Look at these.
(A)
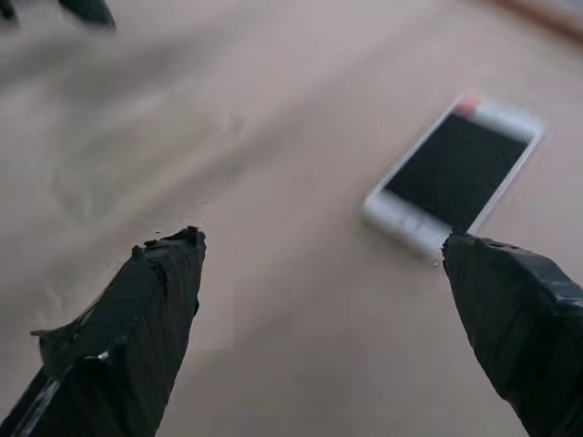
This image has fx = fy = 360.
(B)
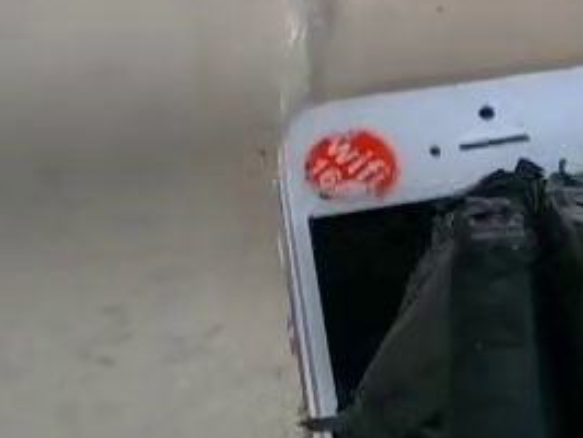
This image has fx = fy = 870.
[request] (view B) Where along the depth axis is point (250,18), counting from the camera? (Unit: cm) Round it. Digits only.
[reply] 12
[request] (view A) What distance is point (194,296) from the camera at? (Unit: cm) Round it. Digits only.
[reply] 9
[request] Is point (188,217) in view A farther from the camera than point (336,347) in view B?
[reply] yes
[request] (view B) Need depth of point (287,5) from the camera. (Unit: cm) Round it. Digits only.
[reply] 12
